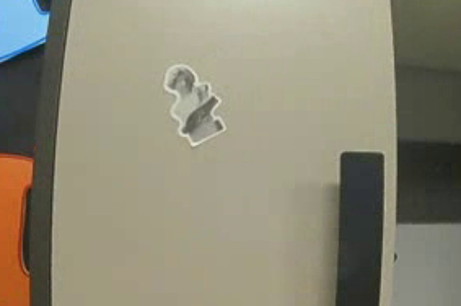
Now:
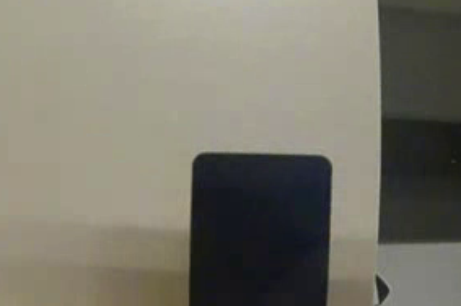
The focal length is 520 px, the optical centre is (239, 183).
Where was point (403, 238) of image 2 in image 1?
[406, 221]
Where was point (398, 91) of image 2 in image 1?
[402, 123]
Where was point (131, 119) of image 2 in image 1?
[303, 142]
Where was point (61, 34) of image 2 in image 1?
[272, 106]
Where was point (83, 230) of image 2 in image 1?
[284, 186]
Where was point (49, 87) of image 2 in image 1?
[268, 128]
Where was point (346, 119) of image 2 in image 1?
[384, 143]
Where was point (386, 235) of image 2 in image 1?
[395, 218]
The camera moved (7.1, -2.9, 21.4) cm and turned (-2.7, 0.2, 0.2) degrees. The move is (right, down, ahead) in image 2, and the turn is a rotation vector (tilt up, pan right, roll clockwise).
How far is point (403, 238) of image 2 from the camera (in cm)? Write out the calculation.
Match in image 1: (406, 221)
Lens distortion: too large to triangulate
Depth by eye: about 42.0 cm
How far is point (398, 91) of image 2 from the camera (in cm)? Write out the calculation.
Match in image 1: (402, 123)
Lens distortion: too large to triangulate
Depth by eye: about 41.4 cm
